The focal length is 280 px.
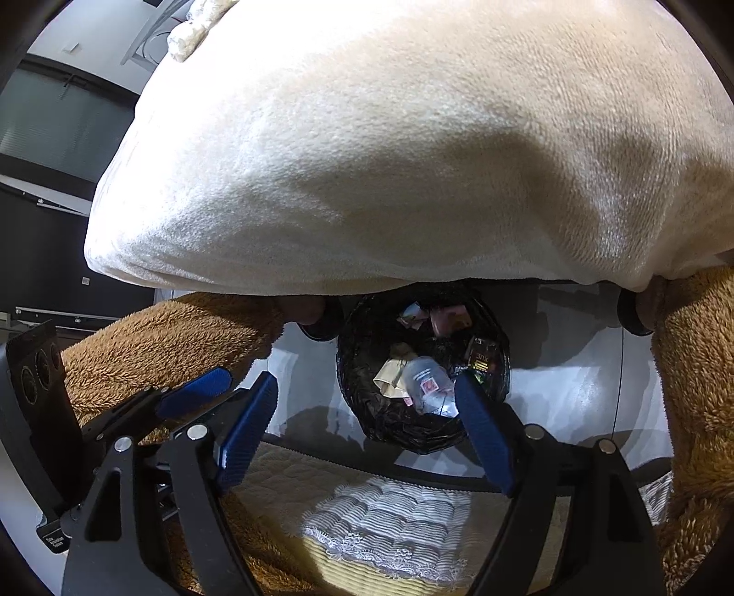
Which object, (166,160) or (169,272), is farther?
(169,272)

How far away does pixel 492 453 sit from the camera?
2.84 inches

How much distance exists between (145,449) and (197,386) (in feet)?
0.342

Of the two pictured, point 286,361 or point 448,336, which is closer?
point 448,336

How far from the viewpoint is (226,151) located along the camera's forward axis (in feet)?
0.290

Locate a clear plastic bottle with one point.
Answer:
[429, 385]

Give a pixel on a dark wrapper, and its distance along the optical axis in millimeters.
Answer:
(482, 360), 413 millimeters

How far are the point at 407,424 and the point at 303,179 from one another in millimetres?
408

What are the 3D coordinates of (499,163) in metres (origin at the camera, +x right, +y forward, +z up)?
(0.038, 0.065, 0.040)

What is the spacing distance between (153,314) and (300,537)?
0.304 m

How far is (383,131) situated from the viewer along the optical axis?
0.219ft

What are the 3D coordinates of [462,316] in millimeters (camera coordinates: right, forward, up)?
(163, 445, -20)

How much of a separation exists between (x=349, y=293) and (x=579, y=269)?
0.171 meters

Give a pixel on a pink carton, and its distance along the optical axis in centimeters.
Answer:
[447, 319], 45.8 centimeters

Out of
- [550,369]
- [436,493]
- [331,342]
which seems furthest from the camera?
[331,342]

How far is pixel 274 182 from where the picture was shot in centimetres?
9.1

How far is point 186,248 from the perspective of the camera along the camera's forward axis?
0.466 ft

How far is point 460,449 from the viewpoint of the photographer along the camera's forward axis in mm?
452

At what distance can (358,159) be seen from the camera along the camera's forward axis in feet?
0.250

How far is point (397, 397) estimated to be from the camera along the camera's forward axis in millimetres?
472
